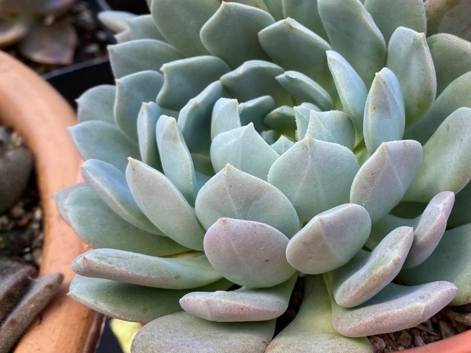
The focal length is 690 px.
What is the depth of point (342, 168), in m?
0.181
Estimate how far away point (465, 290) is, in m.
0.179
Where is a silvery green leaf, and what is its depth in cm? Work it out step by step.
Location: (129, 299)
Opposite edges: (68, 294), (228, 286)
Size in pixels = √((228 - 68)² + (294 - 286)²) = 160 px
Real size ≈ 4.4 cm
Depth = focal length · real size / size in pixels = 690 · 4.4 / 160 = 19.0 cm
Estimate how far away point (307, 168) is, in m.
0.177
